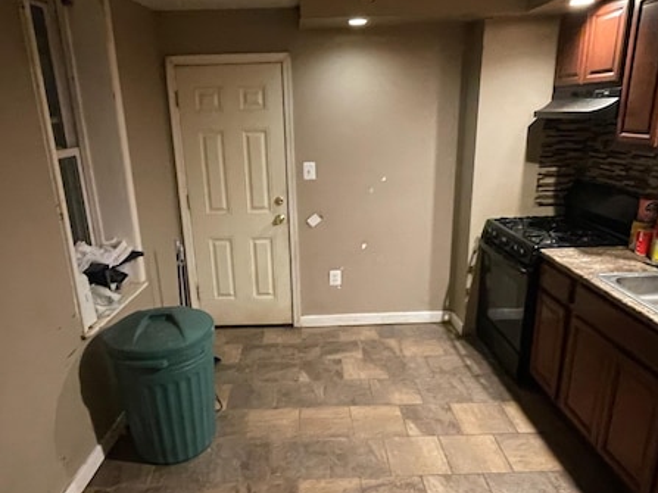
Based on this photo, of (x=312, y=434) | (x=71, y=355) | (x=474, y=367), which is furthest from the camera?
(x=474, y=367)

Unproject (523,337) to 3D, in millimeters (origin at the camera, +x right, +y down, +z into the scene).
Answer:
(1145, 545, 3000)

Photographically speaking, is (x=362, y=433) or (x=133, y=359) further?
(x=362, y=433)

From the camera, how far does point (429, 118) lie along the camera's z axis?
12.1ft

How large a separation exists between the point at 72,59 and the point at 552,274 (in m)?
2.78

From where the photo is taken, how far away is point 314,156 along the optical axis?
3710mm

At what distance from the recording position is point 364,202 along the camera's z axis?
3.81m

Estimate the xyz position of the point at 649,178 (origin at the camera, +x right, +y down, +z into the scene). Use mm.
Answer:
(1774, -368, 2905)

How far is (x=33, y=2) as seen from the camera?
2.46 meters

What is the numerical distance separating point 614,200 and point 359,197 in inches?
64.2

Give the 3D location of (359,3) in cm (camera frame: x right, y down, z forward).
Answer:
(17, -141, 304)

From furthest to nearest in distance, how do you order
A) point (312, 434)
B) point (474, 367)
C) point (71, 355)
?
point (474, 367), point (312, 434), point (71, 355)

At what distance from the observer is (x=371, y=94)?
3626mm

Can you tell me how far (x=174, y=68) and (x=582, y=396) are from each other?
10.5 ft

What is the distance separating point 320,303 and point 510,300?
4.87ft

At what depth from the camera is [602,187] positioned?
10.6ft

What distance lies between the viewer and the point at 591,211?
10.8 feet

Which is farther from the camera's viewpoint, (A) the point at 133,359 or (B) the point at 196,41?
(B) the point at 196,41

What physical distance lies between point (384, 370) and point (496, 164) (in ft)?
5.15

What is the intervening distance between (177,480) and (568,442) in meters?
1.99

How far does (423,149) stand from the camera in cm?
374

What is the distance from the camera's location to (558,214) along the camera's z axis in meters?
3.61

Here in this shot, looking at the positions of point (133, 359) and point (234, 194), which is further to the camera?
point (234, 194)
